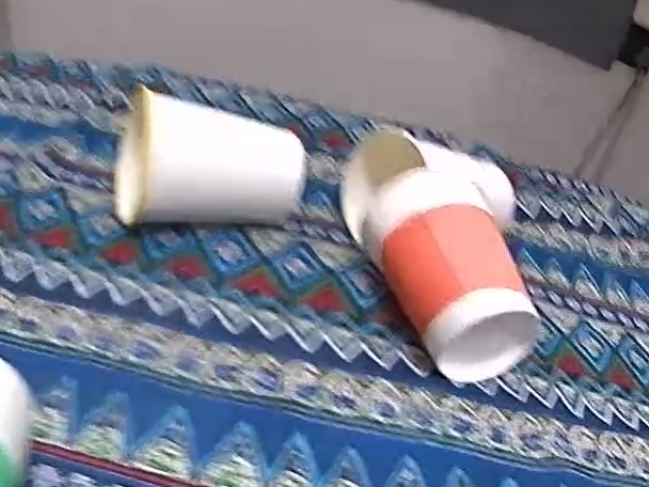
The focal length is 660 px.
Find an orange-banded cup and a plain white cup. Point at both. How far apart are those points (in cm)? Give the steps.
Orange-banded cup: pixel (433, 241), depth ≈ 30.5 cm
Plain white cup: pixel (190, 163), depth ≈ 32.3 cm
Difference in the image plane ≈ 12.6 cm
Depth difference = 32.3 − 30.5 = 1.8 cm
Total distance = √(difference in the image plane² + depth difference²) = √(12.6² + 1.8²) = 12.7 cm
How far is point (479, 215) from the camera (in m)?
0.317
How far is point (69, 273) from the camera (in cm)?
31.3
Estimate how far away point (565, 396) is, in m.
0.324
